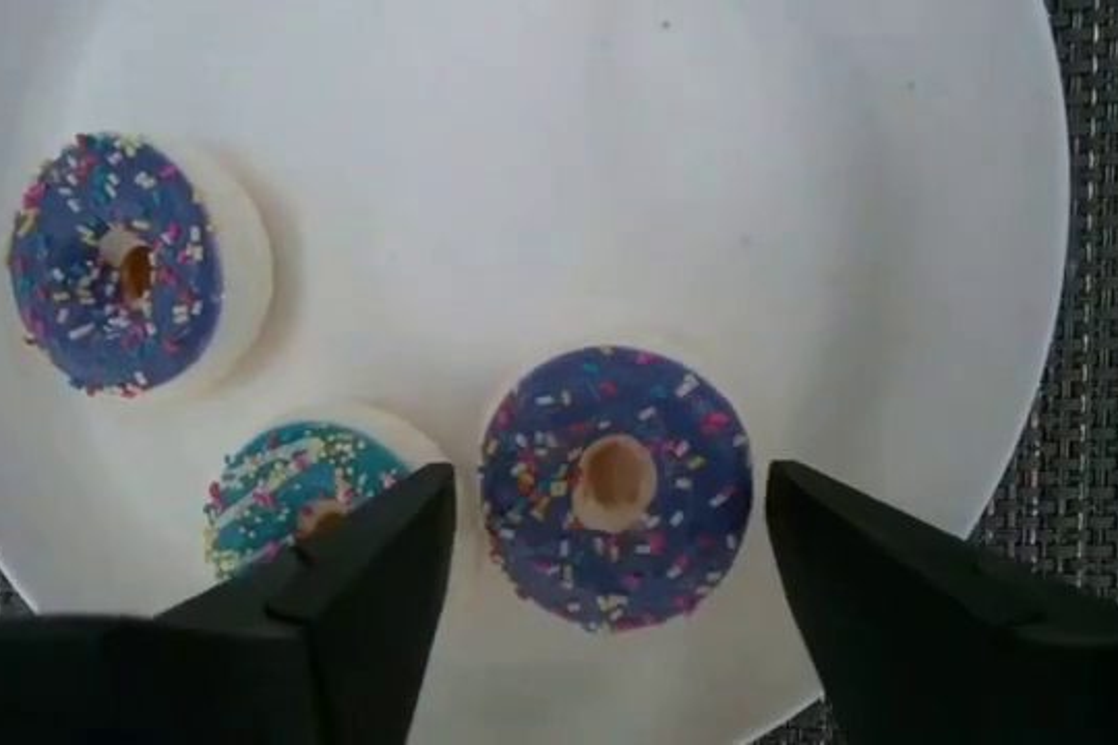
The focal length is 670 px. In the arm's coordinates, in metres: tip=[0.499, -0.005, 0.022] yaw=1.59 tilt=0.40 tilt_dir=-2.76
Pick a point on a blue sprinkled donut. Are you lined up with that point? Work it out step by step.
Blue sprinkled donut: at (618, 578)
Where the gripper would land: (617, 496)
Gap right in the picture ≈ 0.000 m
Gap up in the picture ≈ -0.013 m
Picture right, in the arm's axes = (cos(yaw), sin(yaw)) = (cos(1.59), sin(1.59)) = (-0.019, 1.000)
Picture up, in the arm's axes = (-sin(yaw), cos(yaw)) = (-1.000, -0.019)
Move = gap right × picture right + gap up × picture up = 0.000 × (-0.019, 1.000) + (-0.013) × (-1.000, -0.019) = (0.013, 0.000) m
New position = tip + move = (0.499, -0.005) + (0.013, 0.000) = (0.512, -0.005) m
Distance to move = √(0.013² + 0.000²) = 0.013 m
Lined up (within 0.02 m)? 0.013 < 0.02, so yes
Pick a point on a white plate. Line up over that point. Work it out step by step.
White plate: at (742, 176)
Where the gripper would land: (617, 496)
Gap right in the picture ≈ 0.022 m
Gap up in the picture ≈ 0.056 m
Picture right, in the arm's axes = (cos(yaw), sin(yaw)) = (cos(1.59), sin(1.59)) = (-0.019, 1.000)
Picture up, in the arm's axes = (-sin(yaw), cos(yaw)) = (-1.000, -0.019)
Move = gap right × picture right + gap up × picture up = 0.022 × (-0.019, 1.000) + 0.056 × (-1.000, -0.019) = (-0.056, 0.021) m
New position = tip + move = (0.499, -0.005) + (-0.056, 0.021) = (0.443, 0.016) m
Distance to move = √((-0.056)² + 0.021²) = 0.060 m
Already lined up (within 0.02 m)? 0.060 ≥ 0.02, so no
